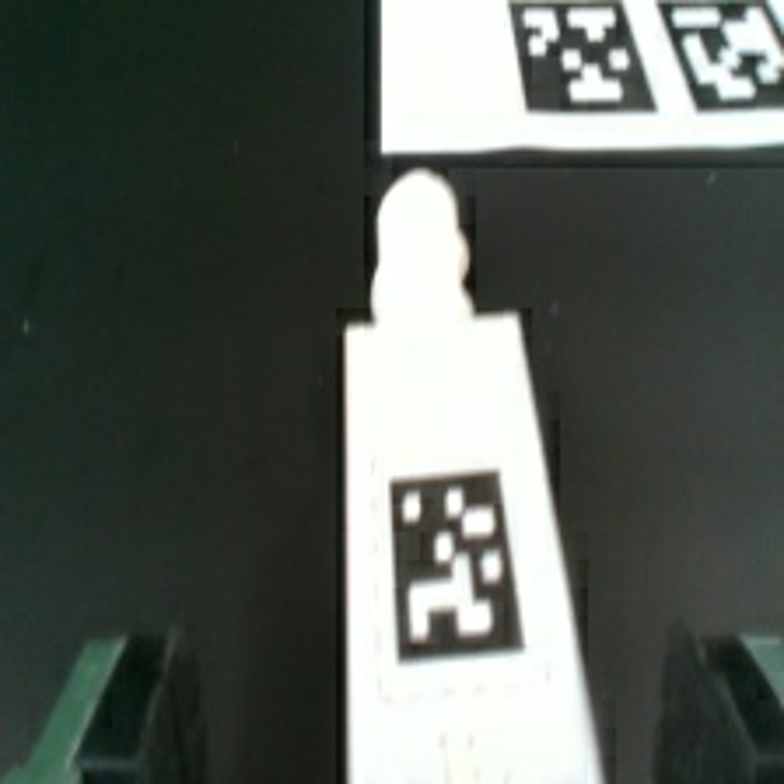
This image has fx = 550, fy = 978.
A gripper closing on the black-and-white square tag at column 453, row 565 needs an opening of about 19 mm.
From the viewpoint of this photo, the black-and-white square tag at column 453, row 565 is 90 mm away.
